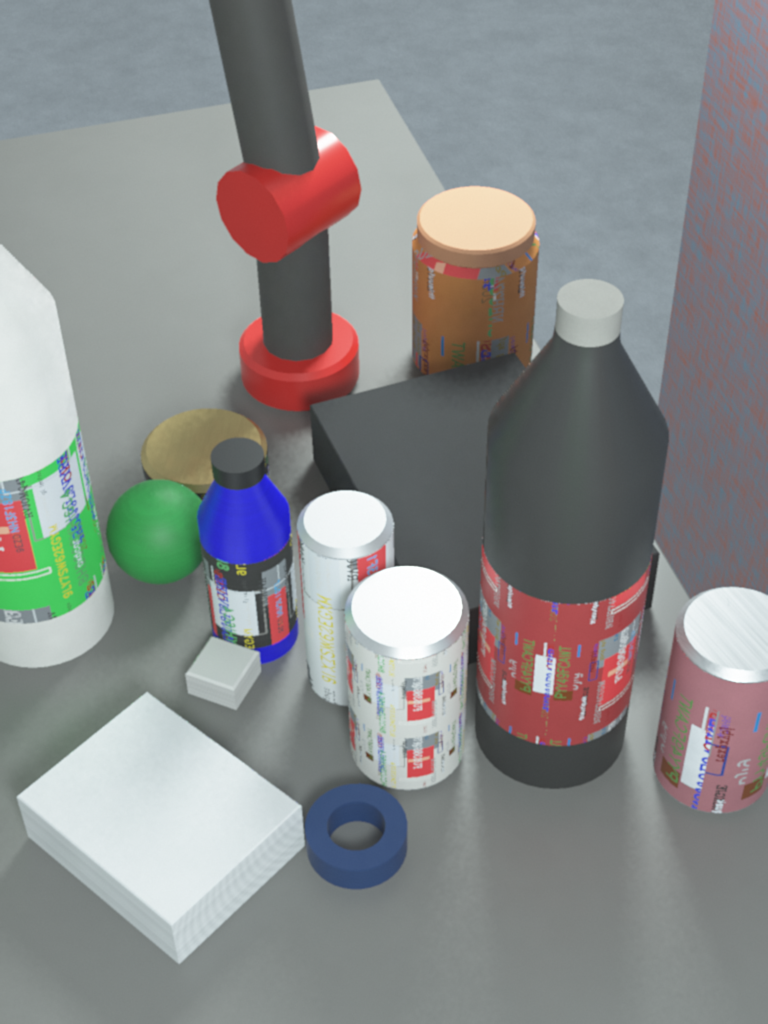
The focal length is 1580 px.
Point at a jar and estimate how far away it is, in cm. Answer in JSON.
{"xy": [473, 279], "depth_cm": 107.6}
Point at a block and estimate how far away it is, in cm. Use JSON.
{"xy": [223, 672], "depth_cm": 93.6}
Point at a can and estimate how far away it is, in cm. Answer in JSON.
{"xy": [331, 573], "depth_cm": 85.9}
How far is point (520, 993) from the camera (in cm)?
80.7
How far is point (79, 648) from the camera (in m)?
0.97
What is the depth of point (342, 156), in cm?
104.5
